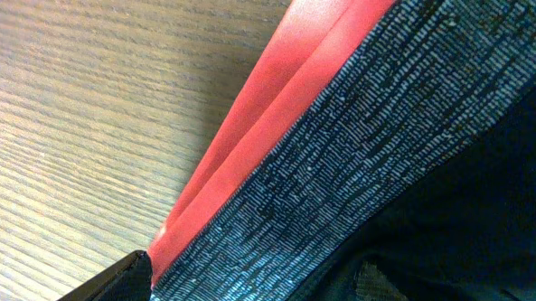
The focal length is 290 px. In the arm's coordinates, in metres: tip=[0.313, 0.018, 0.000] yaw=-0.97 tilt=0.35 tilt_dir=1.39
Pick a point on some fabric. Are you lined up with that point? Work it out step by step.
Fabric: at (434, 77)
Going straight down, the gripper lands at: (247, 264)
Error right in the image ~ 0.049 m
Error up in the image ~ 0.059 m
Image right, in the arm's axes = (cos(yaw), sin(yaw)) = (cos(-0.97), sin(-0.97)) = (0.565, -0.825)
Image up, in the arm's axes = (-sin(yaw), cos(yaw)) = (0.825, 0.565)
Move = error right * image right + error up * image up = 0.049 * (0.565, -0.825) + 0.059 * (0.825, 0.565) = (0.076, -0.007) m
Goal = tip + move = (0.313, 0.018) + (0.076, -0.007) = (0.389, 0.011) m
Distance to move = sqrt(0.076**2 + (-0.007)**2) = 0.076 m
Lined up (within 0.02 m)? 0.076 >= 0.02, so no
